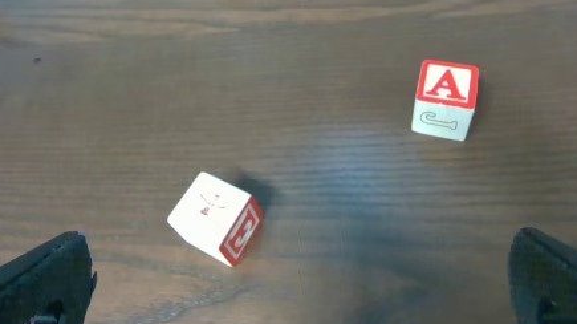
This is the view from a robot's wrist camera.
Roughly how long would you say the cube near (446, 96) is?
4.0 cm.
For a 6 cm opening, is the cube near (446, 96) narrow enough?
Yes.
